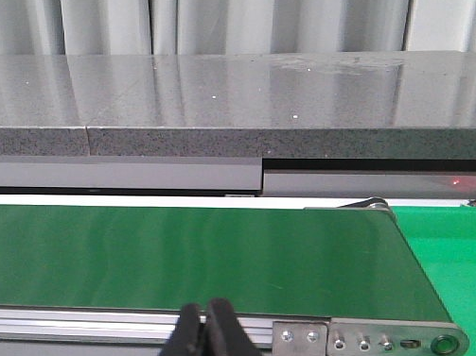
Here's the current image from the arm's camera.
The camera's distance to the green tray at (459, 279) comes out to 438 mm.
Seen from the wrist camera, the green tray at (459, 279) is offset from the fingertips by 236 mm to the right.
